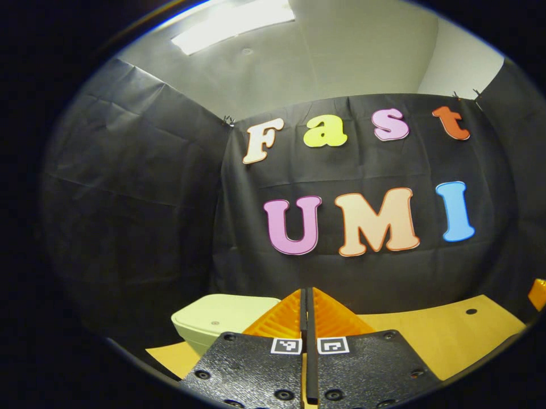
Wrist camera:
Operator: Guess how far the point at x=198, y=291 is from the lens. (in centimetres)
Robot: roughly 80.2 centimeters
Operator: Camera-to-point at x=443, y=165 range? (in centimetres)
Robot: roughly 49.7 centimeters
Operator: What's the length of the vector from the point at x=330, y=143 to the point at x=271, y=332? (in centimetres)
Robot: roughly 87.9 centimeters
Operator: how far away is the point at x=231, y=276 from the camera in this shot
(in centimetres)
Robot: roughly 94.7 centimeters
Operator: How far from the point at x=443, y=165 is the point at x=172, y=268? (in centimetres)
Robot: roughly 132.4 centimeters
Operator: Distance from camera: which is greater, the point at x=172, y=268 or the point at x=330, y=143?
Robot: the point at x=330, y=143
